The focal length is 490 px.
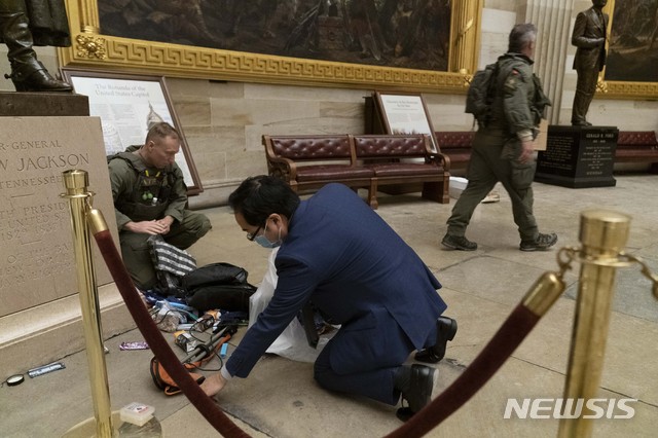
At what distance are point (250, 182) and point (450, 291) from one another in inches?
75.9

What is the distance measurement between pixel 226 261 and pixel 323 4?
4599mm

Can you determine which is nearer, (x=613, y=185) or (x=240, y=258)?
(x=240, y=258)

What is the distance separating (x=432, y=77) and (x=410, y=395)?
285 inches

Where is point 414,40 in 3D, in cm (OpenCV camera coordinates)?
(144, -298, 812)

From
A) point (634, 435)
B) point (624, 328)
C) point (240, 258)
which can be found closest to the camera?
point (634, 435)

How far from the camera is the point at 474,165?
4.29 metres

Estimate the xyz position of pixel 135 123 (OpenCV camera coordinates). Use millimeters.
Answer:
(-2020, -991, 5062)

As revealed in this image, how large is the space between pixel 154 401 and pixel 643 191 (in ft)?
26.5

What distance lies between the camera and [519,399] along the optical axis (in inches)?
83.6

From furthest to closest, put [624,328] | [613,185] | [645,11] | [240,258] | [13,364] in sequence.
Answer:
[645,11]
[613,185]
[240,258]
[624,328]
[13,364]

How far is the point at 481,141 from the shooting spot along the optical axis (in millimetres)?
4121

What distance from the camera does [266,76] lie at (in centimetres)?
643

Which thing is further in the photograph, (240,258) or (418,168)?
(418,168)

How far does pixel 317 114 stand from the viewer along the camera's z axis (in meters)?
7.26

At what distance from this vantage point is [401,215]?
5.81 metres

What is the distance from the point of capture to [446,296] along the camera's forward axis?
3.29m

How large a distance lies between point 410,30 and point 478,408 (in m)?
7.18

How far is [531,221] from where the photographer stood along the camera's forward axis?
4.25m

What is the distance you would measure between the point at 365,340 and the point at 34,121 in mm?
1898

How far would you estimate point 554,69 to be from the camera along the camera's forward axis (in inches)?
368

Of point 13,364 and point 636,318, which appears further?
point 636,318

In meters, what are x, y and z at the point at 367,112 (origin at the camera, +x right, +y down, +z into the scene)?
(0.62, -1.71, 7.79)
